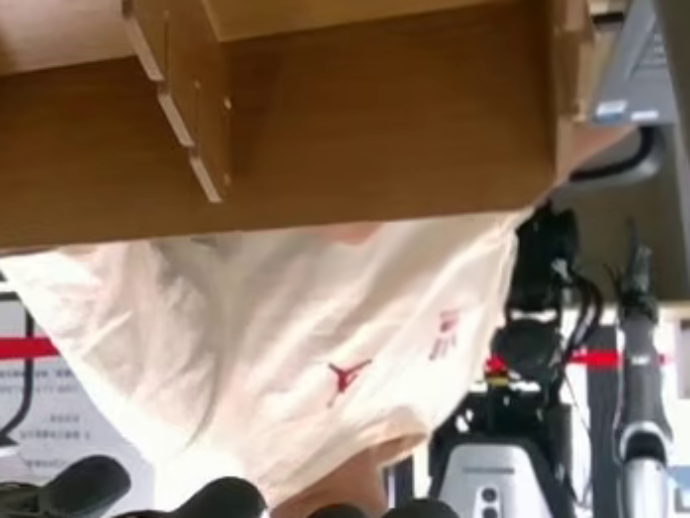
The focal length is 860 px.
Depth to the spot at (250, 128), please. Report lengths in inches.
10.5 inches
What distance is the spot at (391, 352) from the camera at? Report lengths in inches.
33.1 inches
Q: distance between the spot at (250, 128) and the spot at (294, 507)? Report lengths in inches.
25.9 inches
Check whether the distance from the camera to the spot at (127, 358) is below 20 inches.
no
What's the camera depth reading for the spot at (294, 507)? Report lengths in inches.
33.6 inches
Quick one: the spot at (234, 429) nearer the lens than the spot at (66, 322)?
no
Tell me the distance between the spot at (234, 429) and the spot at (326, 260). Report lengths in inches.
6.9 inches
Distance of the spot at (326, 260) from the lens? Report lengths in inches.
29.8 inches
